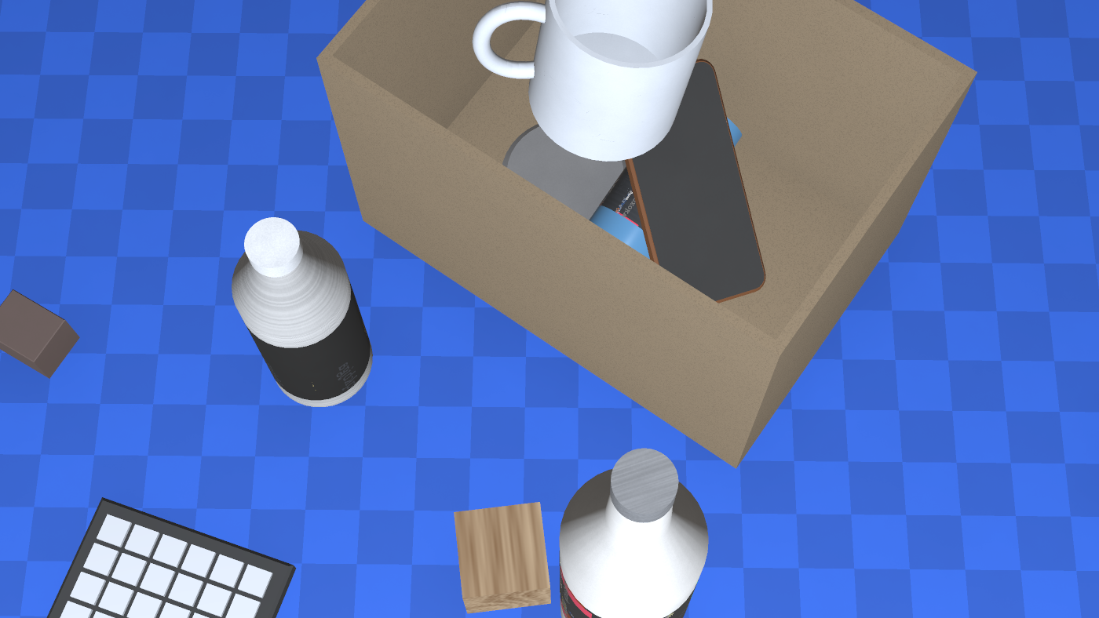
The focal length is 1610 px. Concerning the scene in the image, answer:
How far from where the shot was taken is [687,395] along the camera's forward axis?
3.160ft

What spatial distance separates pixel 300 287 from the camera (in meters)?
0.894

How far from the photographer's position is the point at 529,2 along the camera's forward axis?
0.859m

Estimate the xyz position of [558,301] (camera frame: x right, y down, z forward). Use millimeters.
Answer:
(5, -4, 968)

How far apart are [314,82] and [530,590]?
40.0 centimetres

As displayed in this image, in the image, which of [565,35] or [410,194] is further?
[410,194]

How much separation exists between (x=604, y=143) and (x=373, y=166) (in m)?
0.154

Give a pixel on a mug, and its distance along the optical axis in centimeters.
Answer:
[597, 86], 85.7 centimeters

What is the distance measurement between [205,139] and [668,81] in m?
0.391

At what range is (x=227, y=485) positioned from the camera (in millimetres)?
1022

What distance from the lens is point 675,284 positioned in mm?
832

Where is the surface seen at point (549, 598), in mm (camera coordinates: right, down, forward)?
(0, 176, 976)

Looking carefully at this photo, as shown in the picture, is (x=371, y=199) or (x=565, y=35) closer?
(x=565, y=35)

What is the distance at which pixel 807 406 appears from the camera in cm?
103.8

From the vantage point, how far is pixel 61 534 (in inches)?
39.84

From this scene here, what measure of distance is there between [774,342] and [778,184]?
0.955 ft

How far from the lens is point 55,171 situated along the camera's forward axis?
110.2 centimetres
